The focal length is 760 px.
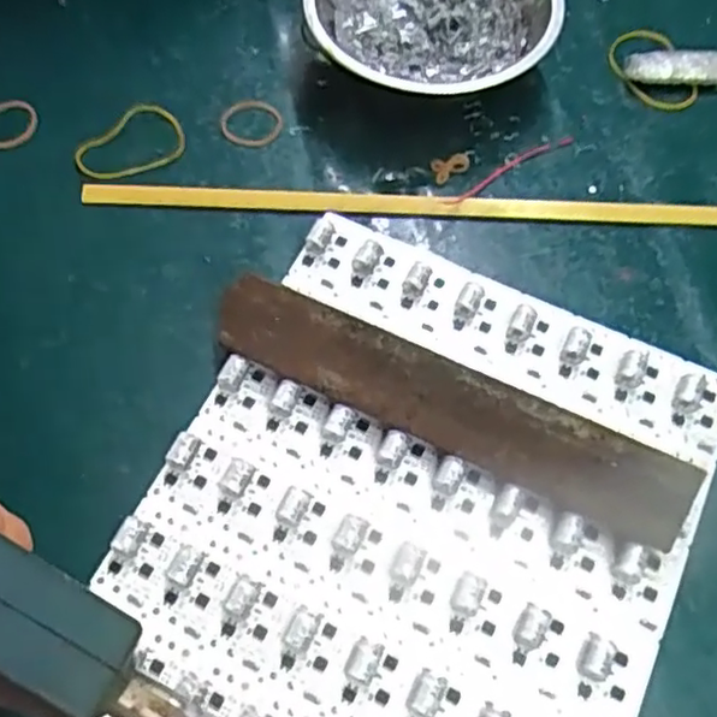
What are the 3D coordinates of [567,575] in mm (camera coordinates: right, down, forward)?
(82, 85, 297)

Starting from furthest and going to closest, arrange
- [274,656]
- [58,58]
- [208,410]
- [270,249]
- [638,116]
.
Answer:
[58,58]
[638,116]
[270,249]
[208,410]
[274,656]

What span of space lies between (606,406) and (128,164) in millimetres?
259

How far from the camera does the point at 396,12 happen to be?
1.392ft

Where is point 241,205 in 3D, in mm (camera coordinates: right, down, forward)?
(-58, -75, 376)

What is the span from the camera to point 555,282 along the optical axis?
359mm

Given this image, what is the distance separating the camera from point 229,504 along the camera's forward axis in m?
0.306

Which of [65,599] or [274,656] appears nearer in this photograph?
[65,599]

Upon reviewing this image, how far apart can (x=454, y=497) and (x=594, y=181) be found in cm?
18.3

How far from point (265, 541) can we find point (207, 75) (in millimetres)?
259

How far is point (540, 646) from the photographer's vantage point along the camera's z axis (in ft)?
0.934

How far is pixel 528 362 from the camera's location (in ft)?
1.114

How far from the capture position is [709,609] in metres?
0.293

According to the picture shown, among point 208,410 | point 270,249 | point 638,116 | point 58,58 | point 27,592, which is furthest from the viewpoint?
point 58,58

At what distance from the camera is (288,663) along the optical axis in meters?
0.280

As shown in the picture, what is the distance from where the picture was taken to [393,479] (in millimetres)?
313

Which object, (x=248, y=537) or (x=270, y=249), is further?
(x=270, y=249)

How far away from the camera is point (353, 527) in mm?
293

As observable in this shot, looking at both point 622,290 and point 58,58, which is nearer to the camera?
point 622,290

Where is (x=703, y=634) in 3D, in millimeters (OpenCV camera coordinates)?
(131, 105, 288)

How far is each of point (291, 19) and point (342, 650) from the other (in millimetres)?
333

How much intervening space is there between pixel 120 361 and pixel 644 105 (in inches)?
11.96

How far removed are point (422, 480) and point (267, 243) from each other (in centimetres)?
13.7
